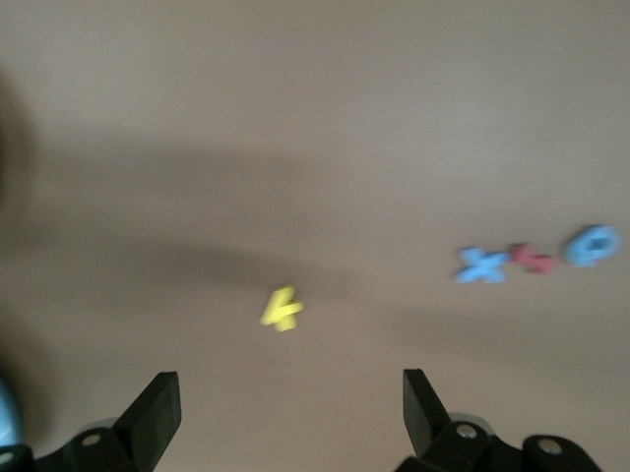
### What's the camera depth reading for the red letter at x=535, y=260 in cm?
~30.5 cm

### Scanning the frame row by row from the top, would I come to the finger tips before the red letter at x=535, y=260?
no

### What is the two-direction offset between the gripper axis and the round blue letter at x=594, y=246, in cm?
right 23.2 cm, then up 3.7 cm

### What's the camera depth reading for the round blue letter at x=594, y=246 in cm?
~30.0 cm

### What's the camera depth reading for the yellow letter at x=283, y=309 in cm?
~31.5 cm

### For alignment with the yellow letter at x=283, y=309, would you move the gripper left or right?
left

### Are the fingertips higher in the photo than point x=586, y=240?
no

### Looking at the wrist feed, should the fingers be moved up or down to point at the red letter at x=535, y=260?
up

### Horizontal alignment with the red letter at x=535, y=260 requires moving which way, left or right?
right

